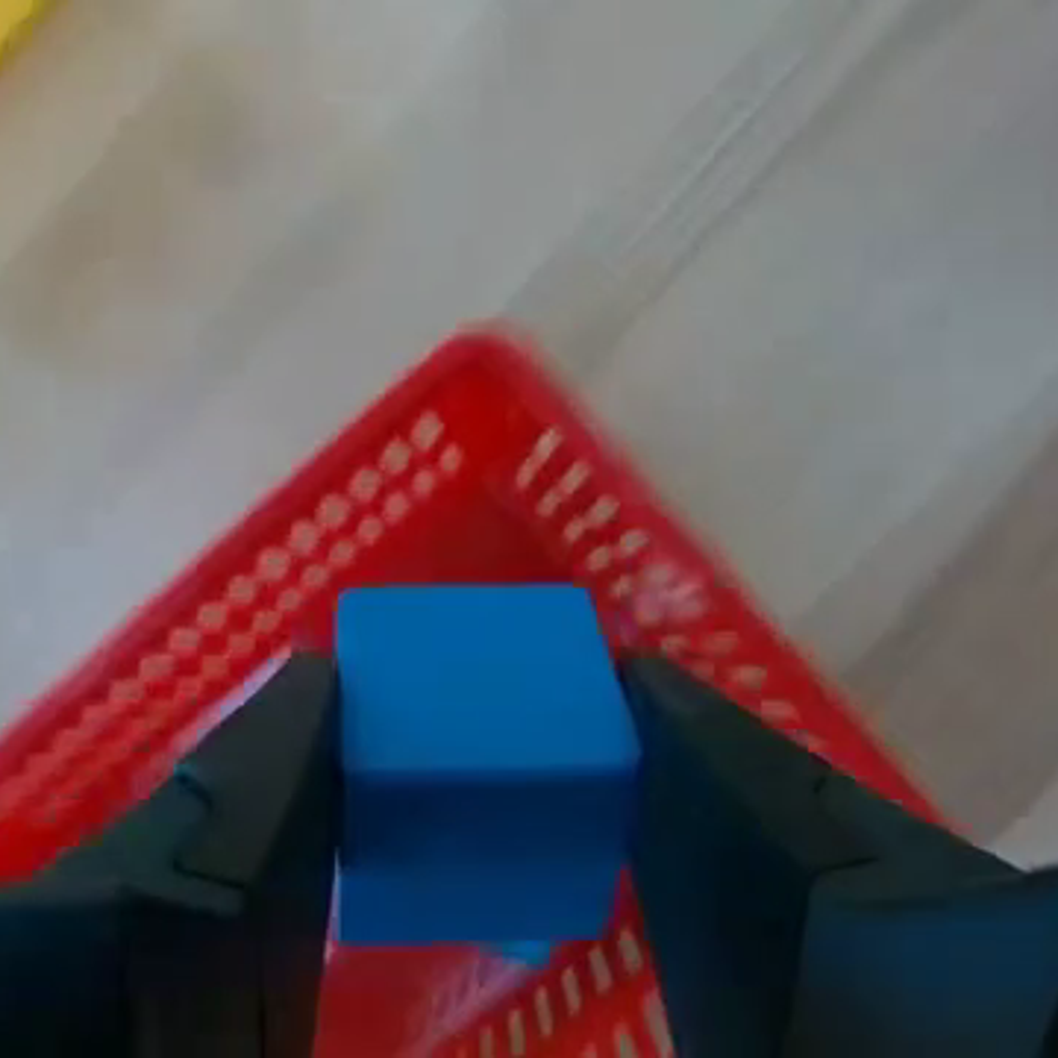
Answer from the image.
To fit around the blue cube, the fingers should spread 0.027 m.
